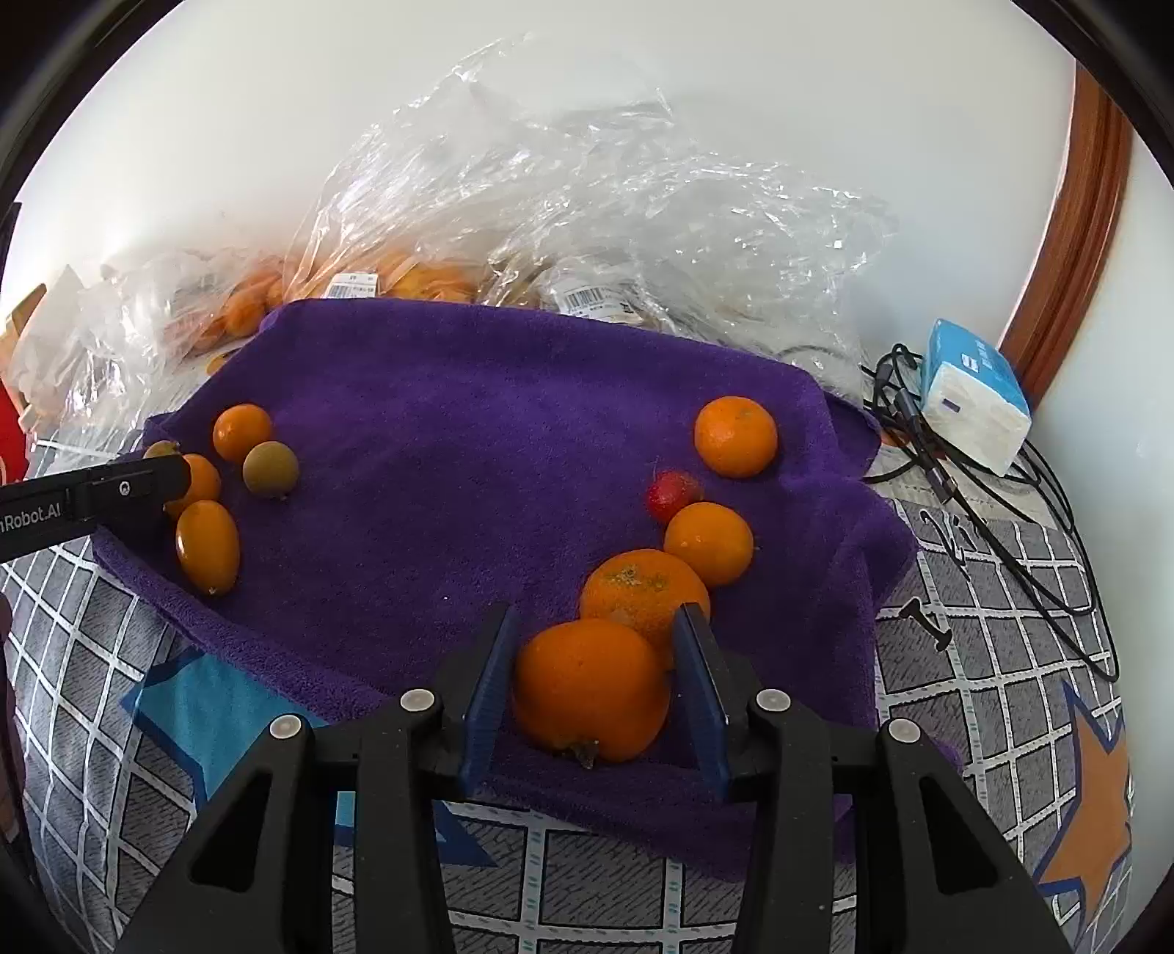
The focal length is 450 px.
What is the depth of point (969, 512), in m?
0.211
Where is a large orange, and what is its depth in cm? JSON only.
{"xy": [591, 690], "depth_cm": 10.2}
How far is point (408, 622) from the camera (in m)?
0.146
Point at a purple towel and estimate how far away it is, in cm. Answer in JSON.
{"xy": [476, 441], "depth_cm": 20.6}
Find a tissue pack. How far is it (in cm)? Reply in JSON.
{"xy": [972, 397], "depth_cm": 22.9}
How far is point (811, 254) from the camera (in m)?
0.245
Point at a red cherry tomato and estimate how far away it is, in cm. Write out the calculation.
Pixel: (669, 494)
Endpoints: (648, 510), (692, 477)
Span in the image = √((692 - 648)² + (510 - 477)²) = 55 px
Physical span ≈ 2.2 cm
Depth = focal length × physical span / span in the image = 450 × 2.2 / 55 = 18.0 cm
